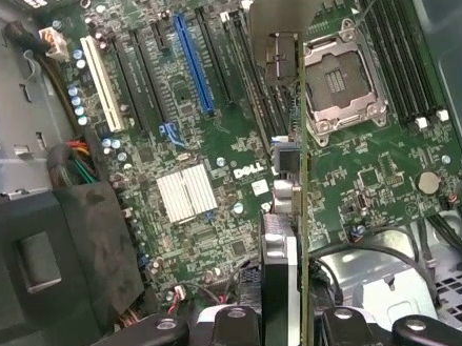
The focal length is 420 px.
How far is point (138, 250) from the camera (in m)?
0.364
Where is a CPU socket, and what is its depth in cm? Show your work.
Pixel: (345, 96)
Opposite edges: (322, 38), (351, 125)
Size in pixels = √((351 − 322)² + (125 − 38)²) = 92 px
Physical size ≈ 8.3 cm
Depth = focal length × physical size ÷ size in pixels = 420 × 8.3 ÷ 92 = 37.9 cm
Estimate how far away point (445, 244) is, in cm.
39.5
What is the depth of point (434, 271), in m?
0.389
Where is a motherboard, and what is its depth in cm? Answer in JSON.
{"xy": [165, 80], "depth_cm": 37.2}
